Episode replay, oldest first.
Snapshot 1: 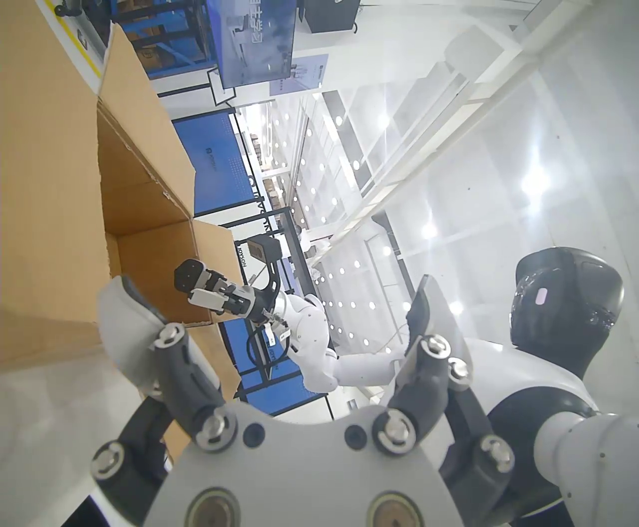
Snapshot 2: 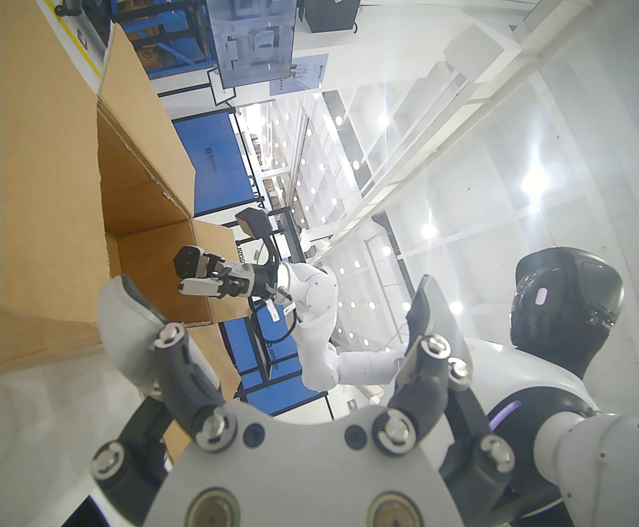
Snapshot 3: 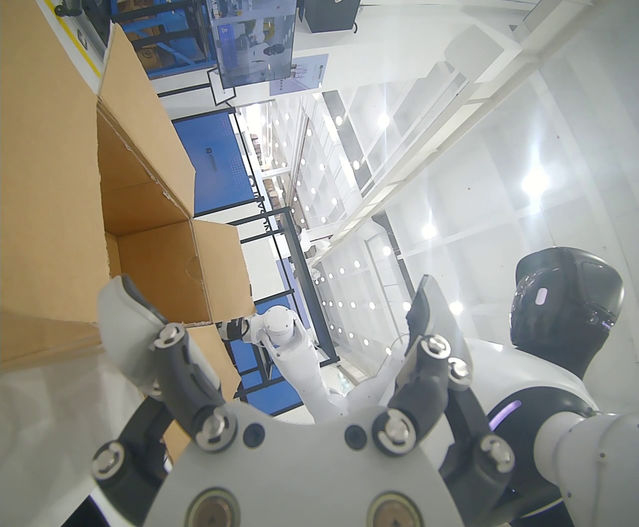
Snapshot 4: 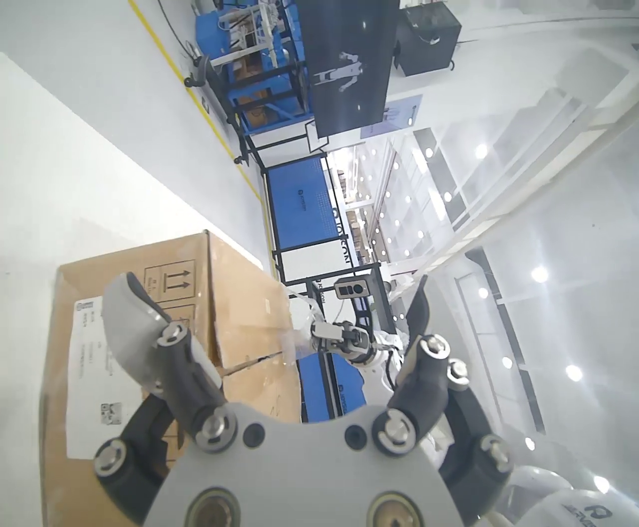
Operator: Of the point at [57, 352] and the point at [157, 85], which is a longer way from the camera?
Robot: the point at [157, 85]
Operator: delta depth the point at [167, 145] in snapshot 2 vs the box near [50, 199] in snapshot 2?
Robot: 0.3 meters
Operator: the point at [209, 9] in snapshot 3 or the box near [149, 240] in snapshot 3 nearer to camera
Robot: the box near [149, 240] in snapshot 3
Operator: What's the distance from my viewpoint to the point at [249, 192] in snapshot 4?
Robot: 3.1 meters
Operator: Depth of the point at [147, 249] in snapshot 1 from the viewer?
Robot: 0.5 meters
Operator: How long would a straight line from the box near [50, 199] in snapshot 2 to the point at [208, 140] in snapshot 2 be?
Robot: 4.0 meters
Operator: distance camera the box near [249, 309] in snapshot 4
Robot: 0.3 meters
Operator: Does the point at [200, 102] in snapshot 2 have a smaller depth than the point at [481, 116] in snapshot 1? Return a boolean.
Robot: true
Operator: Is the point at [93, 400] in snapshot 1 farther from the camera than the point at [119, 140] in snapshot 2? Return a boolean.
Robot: true
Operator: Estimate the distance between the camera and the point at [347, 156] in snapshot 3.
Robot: 5.5 meters
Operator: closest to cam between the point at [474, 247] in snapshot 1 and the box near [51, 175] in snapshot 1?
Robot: the box near [51, 175] in snapshot 1
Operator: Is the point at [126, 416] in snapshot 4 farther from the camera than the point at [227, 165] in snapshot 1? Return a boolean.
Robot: false
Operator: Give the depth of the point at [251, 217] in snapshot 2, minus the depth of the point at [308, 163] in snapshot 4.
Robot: -3.5 meters
